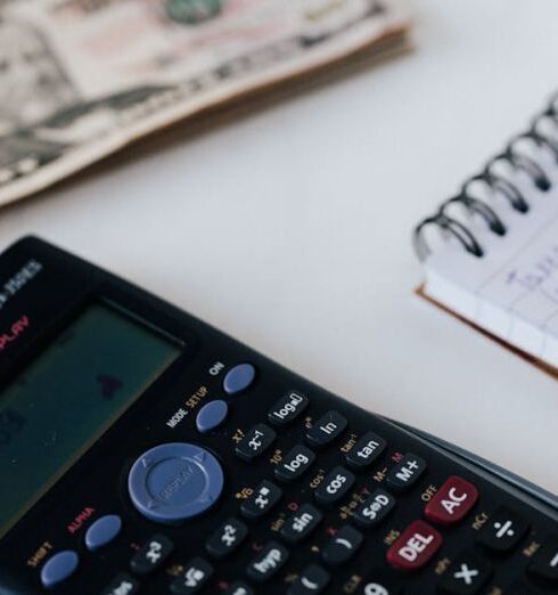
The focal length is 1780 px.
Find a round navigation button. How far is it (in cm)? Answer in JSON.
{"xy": [174, 482], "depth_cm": 35.9}
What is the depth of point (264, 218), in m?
0.441
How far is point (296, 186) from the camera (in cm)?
44.9
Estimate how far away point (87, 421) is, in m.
0.373
